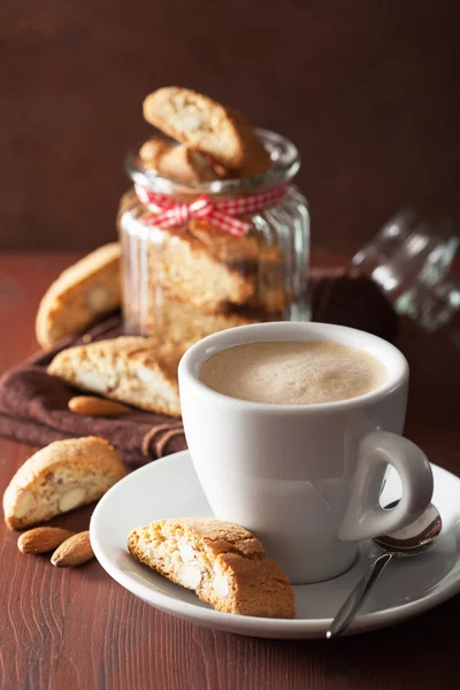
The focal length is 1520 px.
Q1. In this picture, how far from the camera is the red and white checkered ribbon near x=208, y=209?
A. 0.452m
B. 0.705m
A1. B.

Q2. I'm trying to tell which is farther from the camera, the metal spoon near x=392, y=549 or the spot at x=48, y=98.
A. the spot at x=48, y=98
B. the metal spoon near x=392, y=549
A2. A.

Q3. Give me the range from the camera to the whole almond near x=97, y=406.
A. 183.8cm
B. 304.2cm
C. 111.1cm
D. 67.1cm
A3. D.

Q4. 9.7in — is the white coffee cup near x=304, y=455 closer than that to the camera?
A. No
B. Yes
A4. A.

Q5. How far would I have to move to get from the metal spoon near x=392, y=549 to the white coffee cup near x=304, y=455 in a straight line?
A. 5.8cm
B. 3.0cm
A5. A.

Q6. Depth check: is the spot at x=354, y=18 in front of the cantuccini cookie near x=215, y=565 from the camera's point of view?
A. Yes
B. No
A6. B.

